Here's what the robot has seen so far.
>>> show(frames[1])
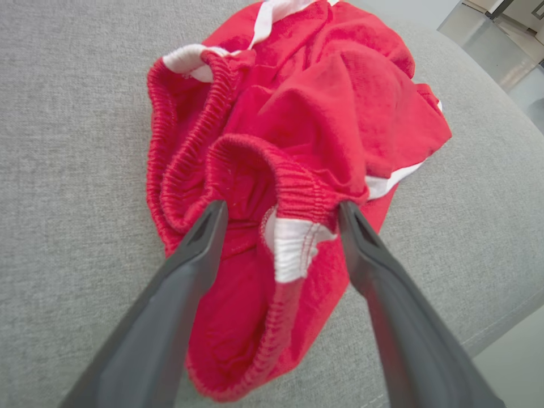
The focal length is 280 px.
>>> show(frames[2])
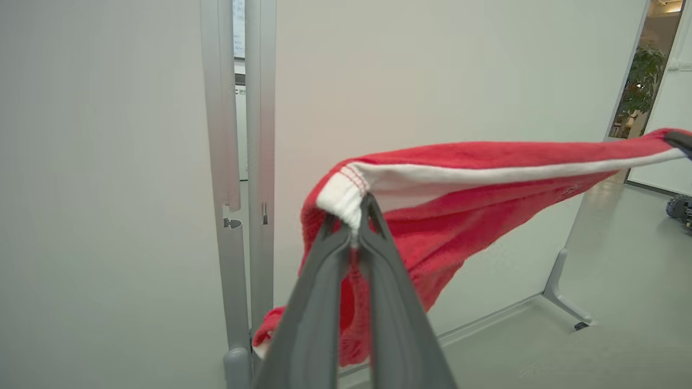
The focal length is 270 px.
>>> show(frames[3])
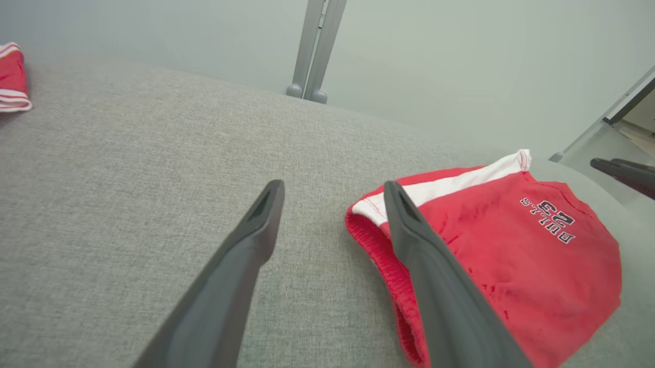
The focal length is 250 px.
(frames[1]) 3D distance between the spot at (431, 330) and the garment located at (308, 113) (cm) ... 8.8
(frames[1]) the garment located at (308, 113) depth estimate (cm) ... 11.6
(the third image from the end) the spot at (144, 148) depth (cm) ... 14.1
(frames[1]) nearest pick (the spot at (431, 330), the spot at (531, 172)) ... spot at (431, 330)
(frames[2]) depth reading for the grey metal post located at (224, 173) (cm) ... 34.8
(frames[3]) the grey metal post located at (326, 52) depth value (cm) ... 58.7
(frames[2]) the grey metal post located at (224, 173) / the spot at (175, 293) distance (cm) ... 19.3
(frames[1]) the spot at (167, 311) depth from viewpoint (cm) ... 6.6
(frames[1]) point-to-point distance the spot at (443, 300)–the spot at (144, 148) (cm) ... 20.9
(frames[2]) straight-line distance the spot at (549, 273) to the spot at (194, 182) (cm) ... 107.8
